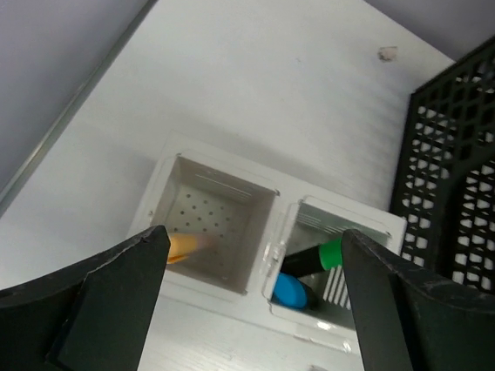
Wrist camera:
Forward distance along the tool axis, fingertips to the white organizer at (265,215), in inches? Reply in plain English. Looks like 2.6 inches.
